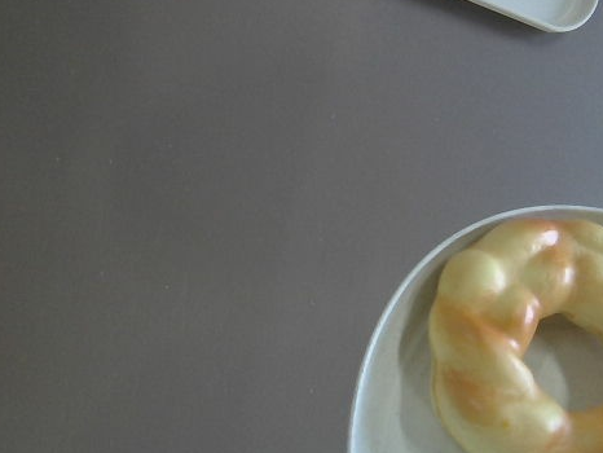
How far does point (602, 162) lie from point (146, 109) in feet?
1.018

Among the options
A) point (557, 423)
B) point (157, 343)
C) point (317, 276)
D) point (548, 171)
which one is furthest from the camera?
point (548, 171)

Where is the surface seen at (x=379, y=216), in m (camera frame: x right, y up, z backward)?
(0.049, 0.006, -0.374)

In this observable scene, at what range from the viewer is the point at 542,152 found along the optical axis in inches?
15.92

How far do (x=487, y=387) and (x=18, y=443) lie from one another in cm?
25.7

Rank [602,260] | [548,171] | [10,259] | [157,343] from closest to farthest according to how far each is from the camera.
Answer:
[602,260]
[10,259]
[157,343]
[548,171]

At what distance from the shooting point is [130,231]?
335mm

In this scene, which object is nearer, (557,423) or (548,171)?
(557,423)

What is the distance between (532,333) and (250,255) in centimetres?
18.9

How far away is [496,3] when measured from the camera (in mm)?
381

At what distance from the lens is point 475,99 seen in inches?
15.31

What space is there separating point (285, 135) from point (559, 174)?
0.644 ft

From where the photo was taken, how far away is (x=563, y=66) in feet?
1.333

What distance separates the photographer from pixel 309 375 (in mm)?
365

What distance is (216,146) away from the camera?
1.135ft

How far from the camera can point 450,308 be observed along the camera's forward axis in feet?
0.647

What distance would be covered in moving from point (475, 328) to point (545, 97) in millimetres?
267

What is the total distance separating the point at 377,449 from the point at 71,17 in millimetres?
266

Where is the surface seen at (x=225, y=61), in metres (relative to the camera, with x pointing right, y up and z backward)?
(-0.043, 0.093, -0.345)

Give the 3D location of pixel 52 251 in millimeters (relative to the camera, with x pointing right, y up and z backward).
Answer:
(-131, -13, -325)

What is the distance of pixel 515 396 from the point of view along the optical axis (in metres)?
0.186

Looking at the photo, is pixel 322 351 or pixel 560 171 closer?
pixel 322 351

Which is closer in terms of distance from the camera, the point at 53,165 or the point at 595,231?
the point at 595,231
